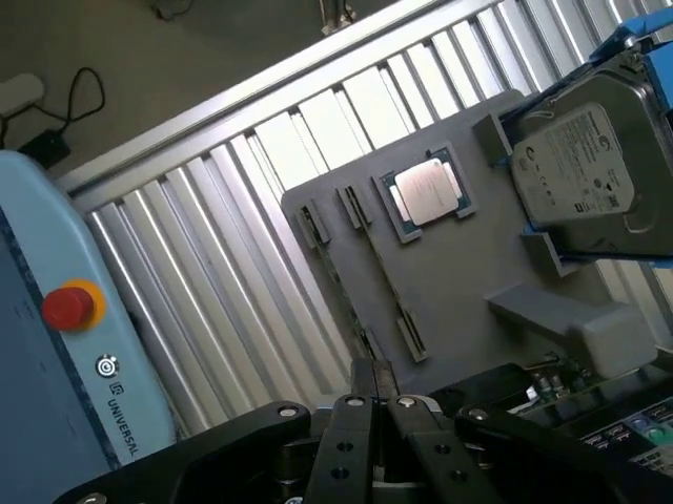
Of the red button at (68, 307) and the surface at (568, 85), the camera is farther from the red button at (68, 307).
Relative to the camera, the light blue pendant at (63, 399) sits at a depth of 30.7 cm.
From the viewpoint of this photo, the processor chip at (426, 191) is 31.2 cm away.
